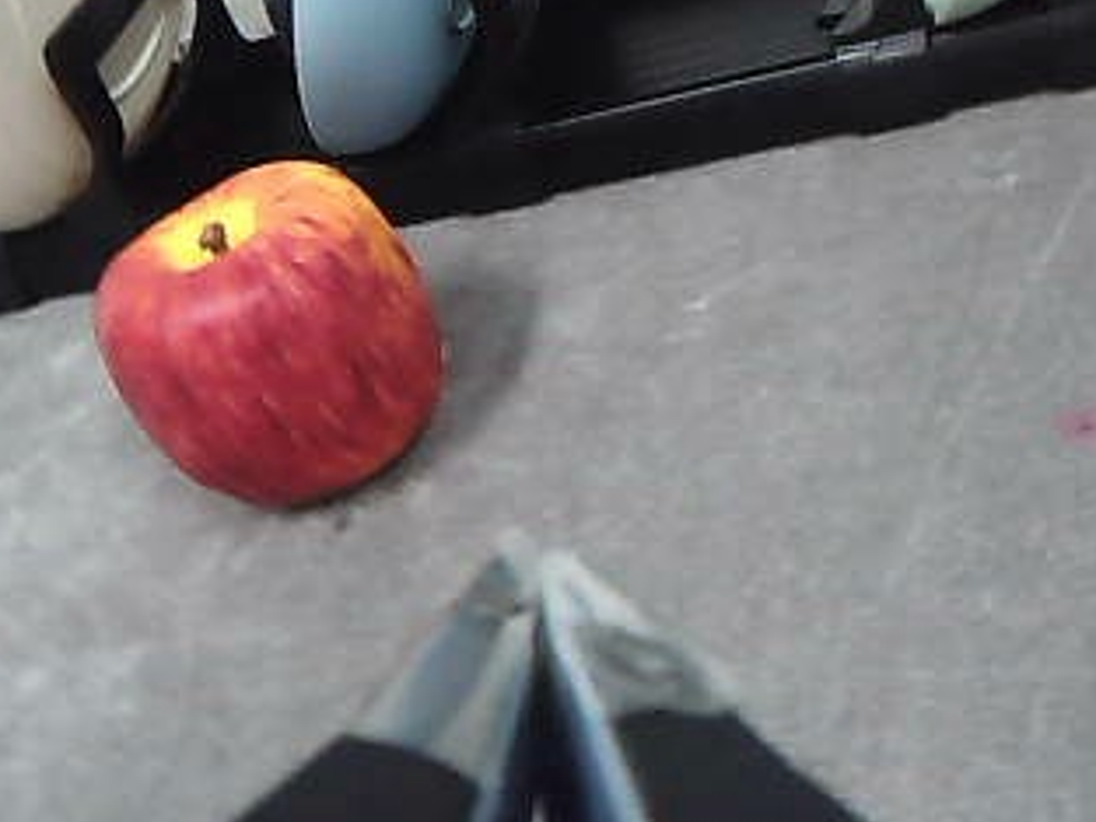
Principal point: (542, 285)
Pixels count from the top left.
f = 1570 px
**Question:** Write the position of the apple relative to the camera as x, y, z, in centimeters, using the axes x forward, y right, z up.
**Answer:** (32.3, -5.6, -1.0)

